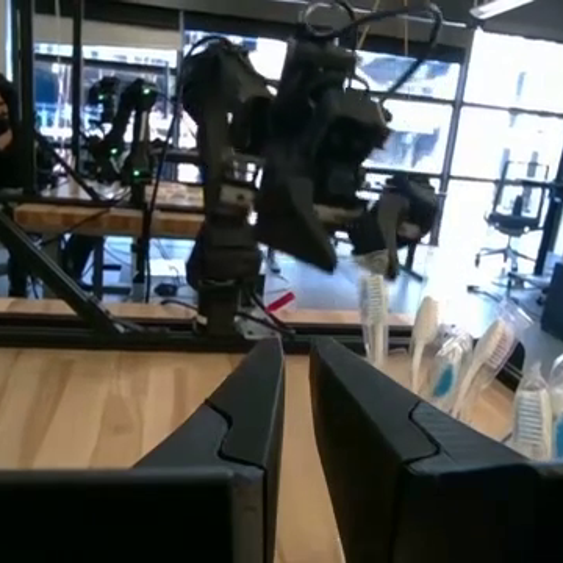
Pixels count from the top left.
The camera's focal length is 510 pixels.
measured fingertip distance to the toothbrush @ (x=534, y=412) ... 21.4 cm
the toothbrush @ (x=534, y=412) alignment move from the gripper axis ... right: 13.5 cm / down: 10.4 cm
